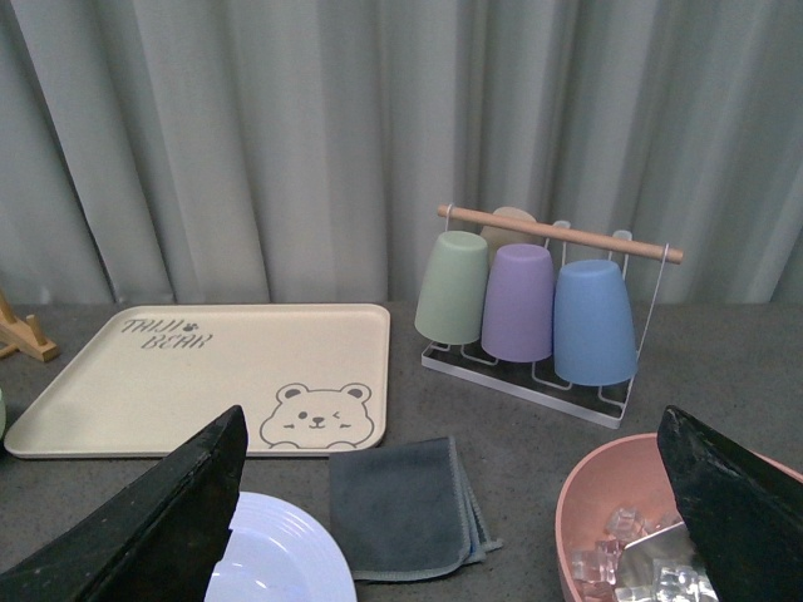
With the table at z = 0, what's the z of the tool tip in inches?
I'd estimate 11.7 inches.
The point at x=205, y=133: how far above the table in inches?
Its height is 9.8 inches.
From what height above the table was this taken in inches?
The camera is at 14.5 inches.
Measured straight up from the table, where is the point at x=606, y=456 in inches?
Its height is 3.8 inches.
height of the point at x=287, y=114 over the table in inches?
It's 10.5 inches up.
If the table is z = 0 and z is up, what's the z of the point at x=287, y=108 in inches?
Its height is 10.8 inches.
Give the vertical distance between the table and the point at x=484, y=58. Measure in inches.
It's 12.7 inches up.
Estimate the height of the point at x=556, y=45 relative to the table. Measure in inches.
It's 13.3 inches up.
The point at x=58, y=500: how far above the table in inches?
It's 0.0 inches up.
